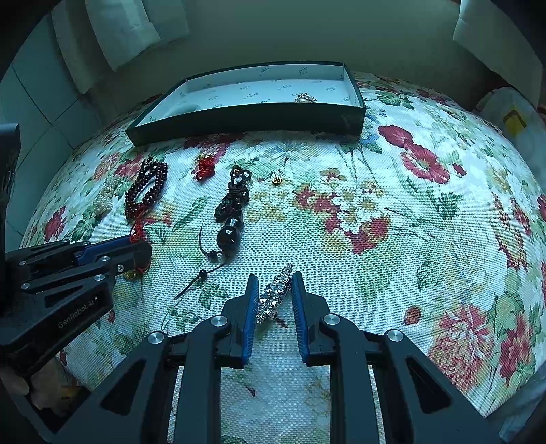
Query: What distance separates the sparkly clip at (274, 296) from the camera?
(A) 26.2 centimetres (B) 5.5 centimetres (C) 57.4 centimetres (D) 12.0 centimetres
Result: (D) 12.0 centimetres
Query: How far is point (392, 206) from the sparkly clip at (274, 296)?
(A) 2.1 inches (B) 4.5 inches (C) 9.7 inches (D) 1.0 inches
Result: (B) 4.5 inches
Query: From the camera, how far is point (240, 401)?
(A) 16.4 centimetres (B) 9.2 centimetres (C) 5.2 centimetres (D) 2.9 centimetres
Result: (B) 9.2 centimetres
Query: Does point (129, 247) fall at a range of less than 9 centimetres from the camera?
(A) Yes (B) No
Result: (B) No
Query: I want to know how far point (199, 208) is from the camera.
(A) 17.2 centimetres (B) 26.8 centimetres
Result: (A) 17.2 centimetres
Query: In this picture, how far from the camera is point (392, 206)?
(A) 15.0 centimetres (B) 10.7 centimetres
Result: (A) 15.0 centimetres
